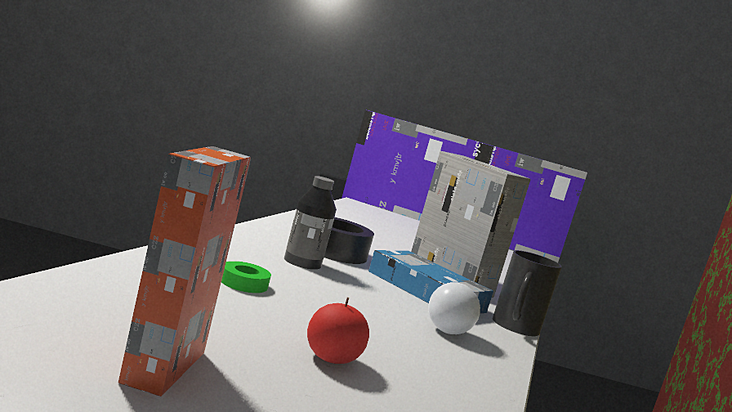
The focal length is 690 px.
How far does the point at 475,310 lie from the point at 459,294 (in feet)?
0.094

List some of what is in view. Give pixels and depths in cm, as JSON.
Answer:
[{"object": "mug", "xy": [526, 293], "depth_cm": 95.4}, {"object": "box", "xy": [183, 266], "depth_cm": 54.1}]

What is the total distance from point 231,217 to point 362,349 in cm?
20.0

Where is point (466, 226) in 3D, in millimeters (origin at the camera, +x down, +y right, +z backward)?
(35, 168, -1139)

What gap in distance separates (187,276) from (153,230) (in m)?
0.045

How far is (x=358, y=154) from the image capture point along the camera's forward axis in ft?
5.670

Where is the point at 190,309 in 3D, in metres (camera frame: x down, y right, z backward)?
(0.086, -0.146, -0.572)

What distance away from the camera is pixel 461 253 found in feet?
3.749

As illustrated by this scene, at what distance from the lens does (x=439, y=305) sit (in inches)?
34.80

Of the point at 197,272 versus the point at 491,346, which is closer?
the point at 197,272

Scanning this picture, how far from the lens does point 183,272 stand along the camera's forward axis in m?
0.542

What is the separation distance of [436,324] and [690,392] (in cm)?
72.6

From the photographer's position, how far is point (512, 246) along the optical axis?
163.6 centimetres

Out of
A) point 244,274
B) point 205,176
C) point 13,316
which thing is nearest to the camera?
point 205,176

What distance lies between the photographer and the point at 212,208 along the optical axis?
553mm

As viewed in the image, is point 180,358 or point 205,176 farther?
point 180,358

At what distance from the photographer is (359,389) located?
0.672 m

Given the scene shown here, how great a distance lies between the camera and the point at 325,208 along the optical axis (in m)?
1.017
